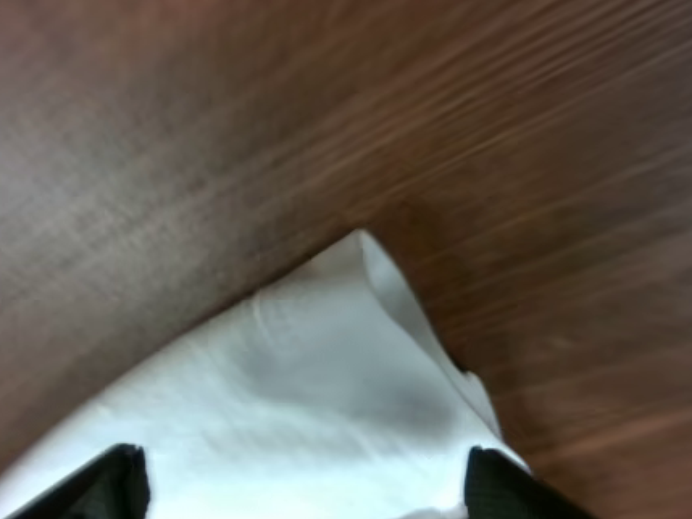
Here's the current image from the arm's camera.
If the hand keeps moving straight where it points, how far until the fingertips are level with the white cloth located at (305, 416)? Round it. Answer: 2 centimetres
